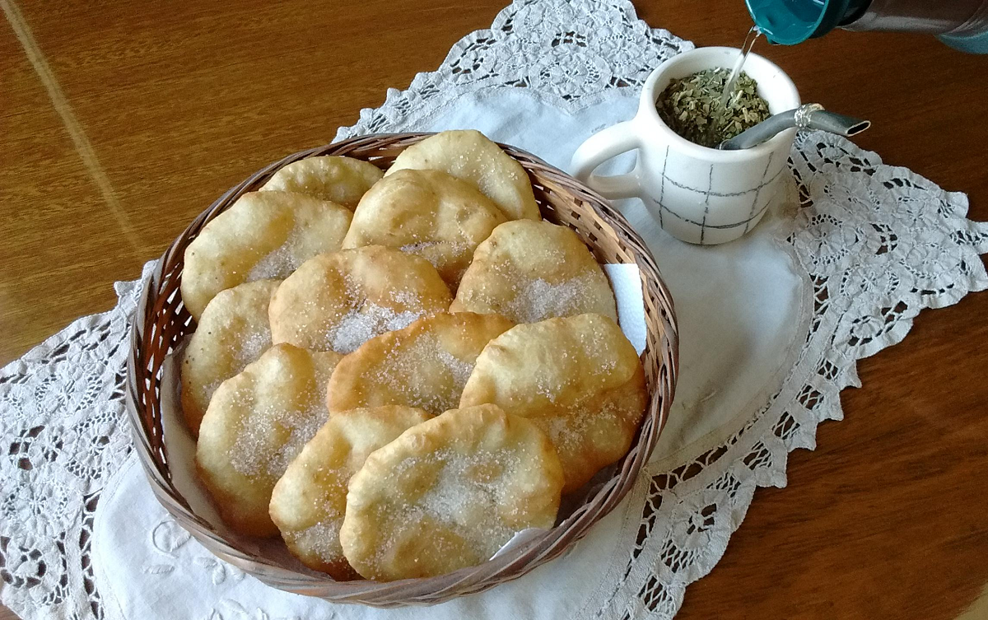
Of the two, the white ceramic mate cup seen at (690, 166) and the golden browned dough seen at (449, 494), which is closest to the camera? The golden browned dough is in front.
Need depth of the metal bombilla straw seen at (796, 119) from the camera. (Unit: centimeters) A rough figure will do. It's about 49cm away.
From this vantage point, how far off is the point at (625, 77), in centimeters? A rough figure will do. About 65cm.
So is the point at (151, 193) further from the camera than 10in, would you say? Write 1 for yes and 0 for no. 1
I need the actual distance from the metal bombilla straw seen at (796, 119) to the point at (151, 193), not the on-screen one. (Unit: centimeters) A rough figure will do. About 36cm, straight-line.
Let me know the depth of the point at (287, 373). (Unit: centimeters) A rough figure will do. Looks like 46cm.
